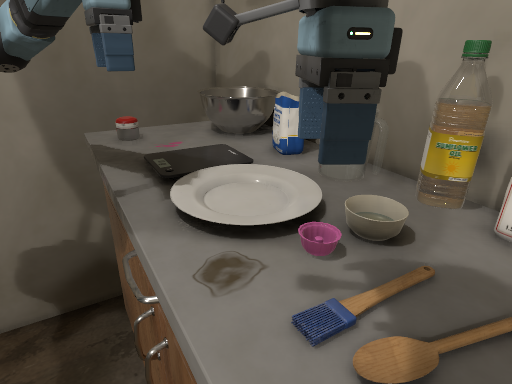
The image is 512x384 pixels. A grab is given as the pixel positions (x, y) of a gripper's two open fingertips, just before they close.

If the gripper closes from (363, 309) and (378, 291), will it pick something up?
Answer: No

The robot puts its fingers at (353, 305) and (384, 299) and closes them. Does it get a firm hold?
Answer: No

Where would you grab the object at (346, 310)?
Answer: [[361, 289], [388, 310]]

